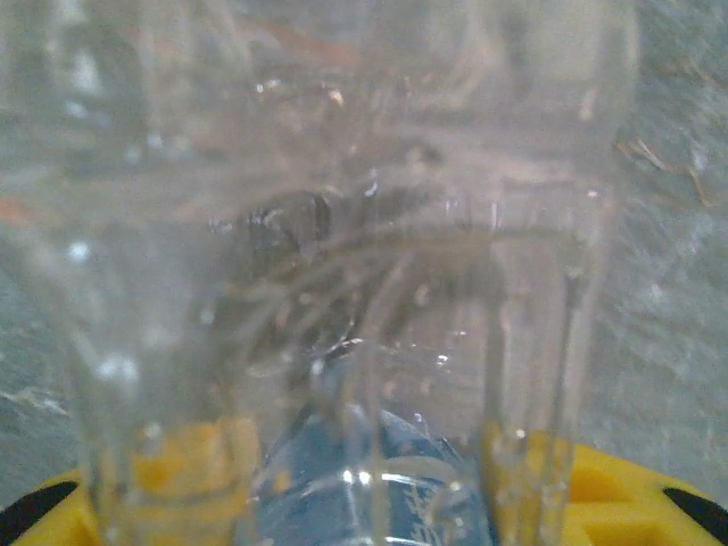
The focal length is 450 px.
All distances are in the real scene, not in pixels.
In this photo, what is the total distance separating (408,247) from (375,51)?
1.57 inches

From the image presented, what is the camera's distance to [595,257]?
0.104m

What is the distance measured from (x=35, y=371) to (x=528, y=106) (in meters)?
0.119

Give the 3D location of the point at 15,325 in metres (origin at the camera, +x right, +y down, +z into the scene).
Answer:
(-0.073, 0.012, 0.091)

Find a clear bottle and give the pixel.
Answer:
[341,284]

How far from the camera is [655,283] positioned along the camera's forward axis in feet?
0.353

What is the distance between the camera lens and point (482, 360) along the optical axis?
106mm

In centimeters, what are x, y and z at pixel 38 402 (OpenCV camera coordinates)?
(-7.2, 2.9, 9.6)

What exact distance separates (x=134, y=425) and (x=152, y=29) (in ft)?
0.270

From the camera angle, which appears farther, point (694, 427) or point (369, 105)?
point (694, 427)

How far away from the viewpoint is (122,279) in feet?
0.304

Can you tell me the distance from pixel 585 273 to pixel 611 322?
15mm

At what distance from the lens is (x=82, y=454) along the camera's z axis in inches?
3.91

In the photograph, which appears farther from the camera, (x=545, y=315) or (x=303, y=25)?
(x=545, y=315)

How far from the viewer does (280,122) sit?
0.290 feet

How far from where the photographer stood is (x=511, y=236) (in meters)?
0.100

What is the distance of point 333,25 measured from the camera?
85 mm
